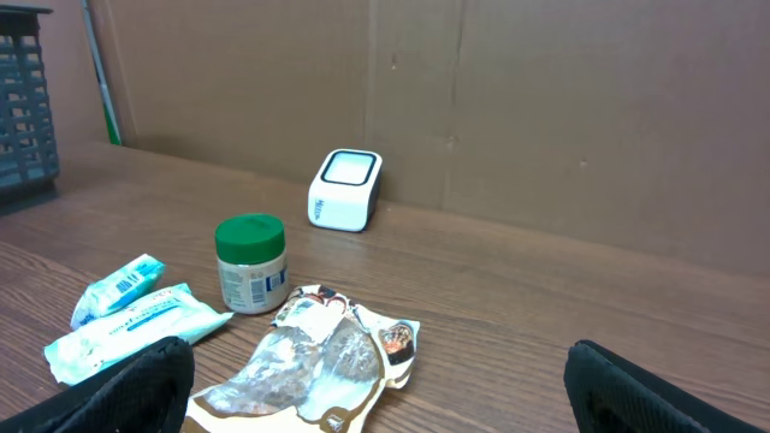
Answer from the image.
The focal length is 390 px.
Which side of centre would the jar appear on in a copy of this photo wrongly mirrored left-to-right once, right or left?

Right.

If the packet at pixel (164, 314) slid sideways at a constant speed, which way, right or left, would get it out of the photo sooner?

Left.

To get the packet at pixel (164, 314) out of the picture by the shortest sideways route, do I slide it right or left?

Left.

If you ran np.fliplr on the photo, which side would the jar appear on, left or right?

Right.

